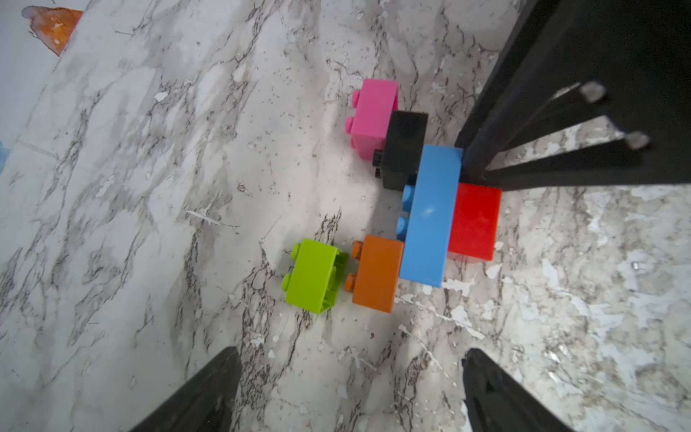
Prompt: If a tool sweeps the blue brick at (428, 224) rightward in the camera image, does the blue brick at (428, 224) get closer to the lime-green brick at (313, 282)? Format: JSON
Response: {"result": "no"}

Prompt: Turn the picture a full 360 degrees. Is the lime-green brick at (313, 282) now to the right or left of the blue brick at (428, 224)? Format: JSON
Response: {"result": "left"}

